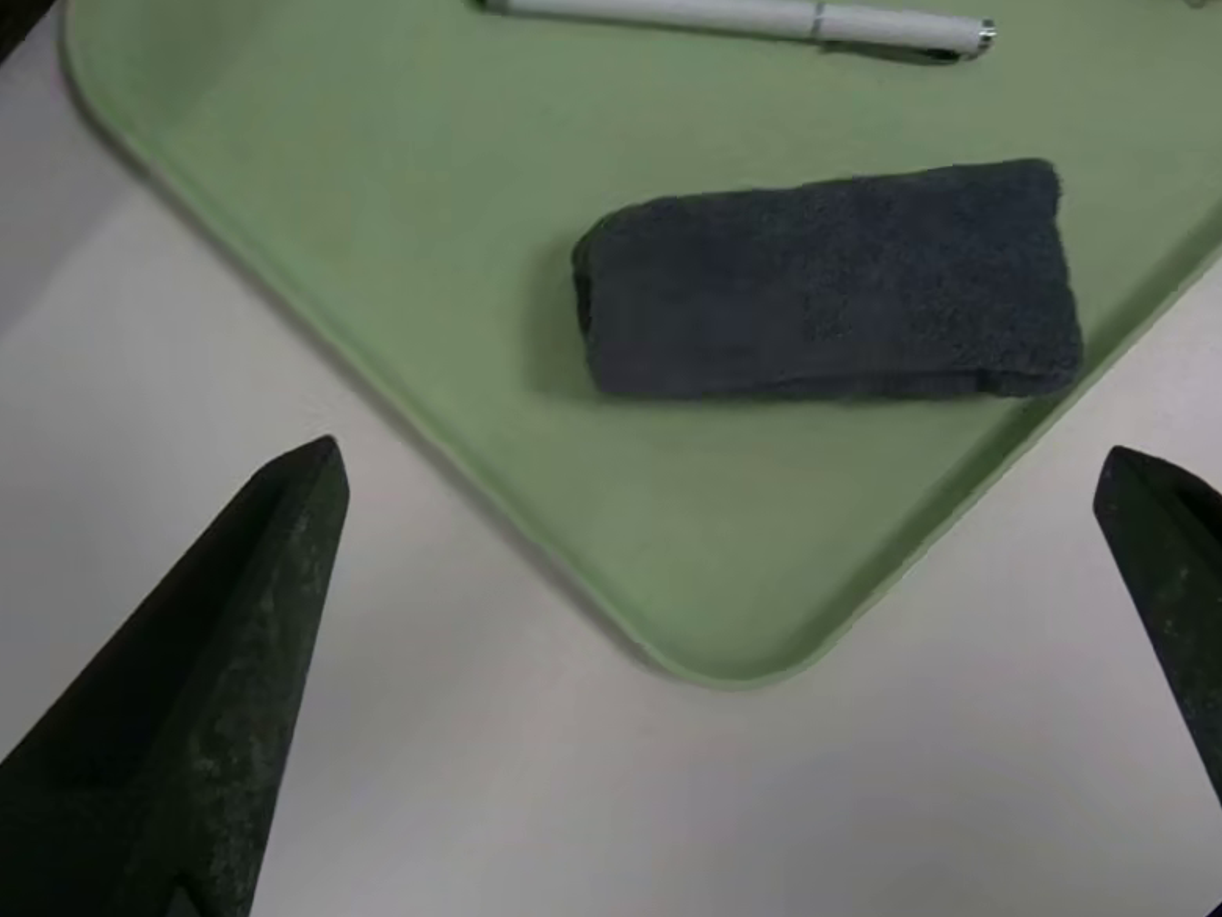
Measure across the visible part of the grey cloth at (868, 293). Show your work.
True size: about 11.8 cm
Endpoints: (580, 322), (1068, 273)
Size in pixels = sqrt((1068 - 580)^2 + (322 - 273)^2) = 490 px
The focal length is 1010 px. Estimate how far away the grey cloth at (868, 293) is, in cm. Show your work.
Depth = focal length * true size / size in pixels = 1010 * 11.8 / 490 = 24.3 cm
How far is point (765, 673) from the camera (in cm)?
28.8
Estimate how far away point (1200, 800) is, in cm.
29.1
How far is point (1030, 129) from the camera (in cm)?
27.6
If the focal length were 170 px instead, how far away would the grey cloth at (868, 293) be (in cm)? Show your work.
Depth = focal length * true size / size in pixels = 170 * 11.8 / 490 = 4.1 cm
